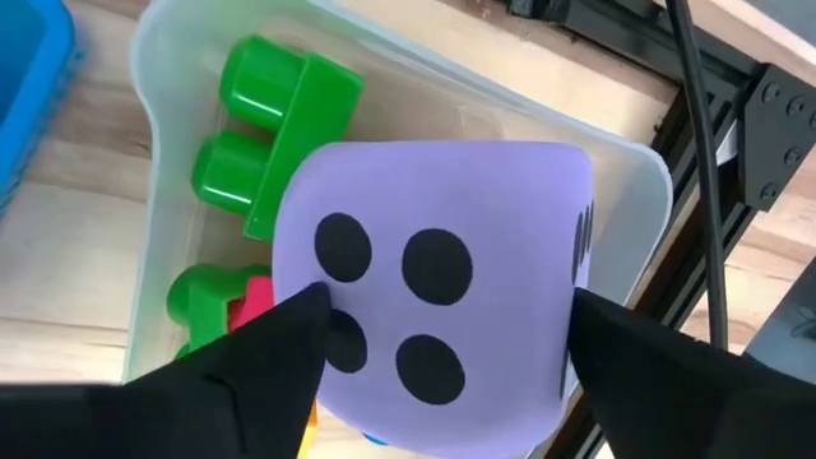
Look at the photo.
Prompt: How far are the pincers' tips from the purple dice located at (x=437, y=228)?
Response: Around 0.027 metres to the purple dice located at (x=437, y=228).

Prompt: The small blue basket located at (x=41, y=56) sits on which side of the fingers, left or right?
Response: For the small blue basket located at (x=41, y=56), it's left.

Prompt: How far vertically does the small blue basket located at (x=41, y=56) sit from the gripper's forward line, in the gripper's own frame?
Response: Should be 0.060 metres up.

